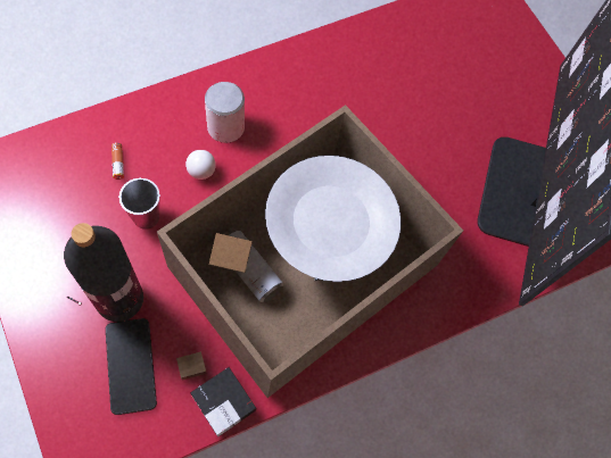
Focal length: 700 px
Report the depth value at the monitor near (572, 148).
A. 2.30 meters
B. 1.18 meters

B

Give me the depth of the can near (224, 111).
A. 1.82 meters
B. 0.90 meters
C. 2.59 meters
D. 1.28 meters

D

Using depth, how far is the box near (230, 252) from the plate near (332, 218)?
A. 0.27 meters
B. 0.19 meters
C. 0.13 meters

B

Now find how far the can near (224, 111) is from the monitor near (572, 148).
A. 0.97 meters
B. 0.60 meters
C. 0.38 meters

B

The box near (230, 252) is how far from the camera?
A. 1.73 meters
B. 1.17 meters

B

